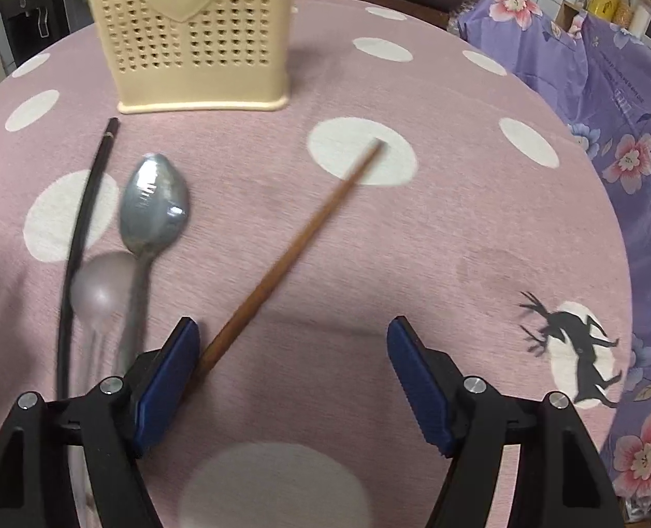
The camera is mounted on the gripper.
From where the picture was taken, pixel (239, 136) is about 18.5 cm away.
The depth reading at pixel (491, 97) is 27.9 cm.
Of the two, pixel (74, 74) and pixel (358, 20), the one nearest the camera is pixel (74, 74).
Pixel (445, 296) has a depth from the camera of 14.8 cm.
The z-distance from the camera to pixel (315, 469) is 10.2 cm.
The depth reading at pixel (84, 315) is 11.4 cm.
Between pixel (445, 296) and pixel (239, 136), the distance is 15.4 cm.
